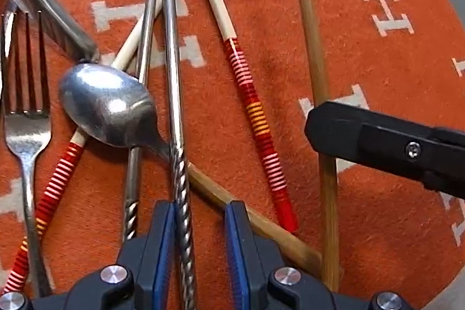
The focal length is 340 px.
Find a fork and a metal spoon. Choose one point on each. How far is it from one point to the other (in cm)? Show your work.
Fork: pixel (27, 119), depth ≈ 12.4 cm
Metal spoon: pixel (109, 105), depth ≈ 11.8 cm
Gap across the image ≈ 3.7 cm
Depth gap = 12.4 − 11.8 = 0.6 cm
Straight-line distance = √(gap across the image² + depth gap²) = √(3.7² + 0.6²) = 3.7 cm
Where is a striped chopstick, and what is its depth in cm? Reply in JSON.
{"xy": [54, 189], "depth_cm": 11.7}
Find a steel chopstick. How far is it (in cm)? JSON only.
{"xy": [174, 64], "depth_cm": 14.3}
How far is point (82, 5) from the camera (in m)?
0.14
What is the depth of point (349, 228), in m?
0.15
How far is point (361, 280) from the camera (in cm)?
14.1
